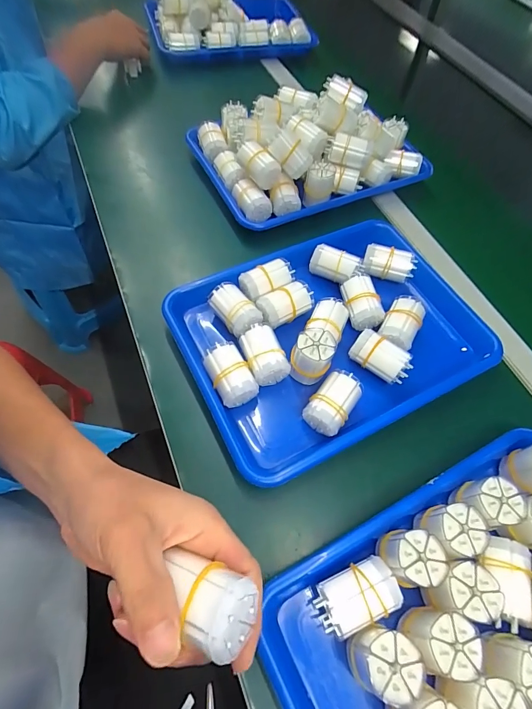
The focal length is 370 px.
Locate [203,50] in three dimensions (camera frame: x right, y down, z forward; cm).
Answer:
(-12.4, -60.4, 74.2)

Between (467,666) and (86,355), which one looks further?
(86,355)

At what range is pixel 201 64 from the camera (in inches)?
29.52

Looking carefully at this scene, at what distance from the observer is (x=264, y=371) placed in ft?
1.238

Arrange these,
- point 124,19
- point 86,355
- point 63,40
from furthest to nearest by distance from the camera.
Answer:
point 86,355 → point 63,40 → point 124,19

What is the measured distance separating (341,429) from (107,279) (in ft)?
2.786

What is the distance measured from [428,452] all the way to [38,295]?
108.4 centimetres

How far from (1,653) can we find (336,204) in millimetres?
593

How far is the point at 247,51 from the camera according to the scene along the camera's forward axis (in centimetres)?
73.7

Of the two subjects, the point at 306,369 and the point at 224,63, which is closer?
the point at 306,369

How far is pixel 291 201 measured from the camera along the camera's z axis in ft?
1.694

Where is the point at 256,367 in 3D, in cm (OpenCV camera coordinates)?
(-1.0, 1.3, 38.2)

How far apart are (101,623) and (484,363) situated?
0.476 meters

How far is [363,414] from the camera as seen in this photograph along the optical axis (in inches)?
15.46

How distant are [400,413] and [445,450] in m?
0.063

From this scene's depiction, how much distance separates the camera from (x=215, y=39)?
739 millimetres

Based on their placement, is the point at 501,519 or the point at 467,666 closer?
the point at 467,666

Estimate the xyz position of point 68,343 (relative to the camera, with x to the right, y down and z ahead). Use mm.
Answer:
(-648, -35, 1229)

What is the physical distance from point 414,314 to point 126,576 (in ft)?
1.209

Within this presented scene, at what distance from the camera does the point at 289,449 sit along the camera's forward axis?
378mm

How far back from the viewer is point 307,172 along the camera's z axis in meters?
0.510

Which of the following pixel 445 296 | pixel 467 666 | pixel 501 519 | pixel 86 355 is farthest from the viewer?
pixel 86 355

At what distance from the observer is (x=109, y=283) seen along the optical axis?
3.361ft
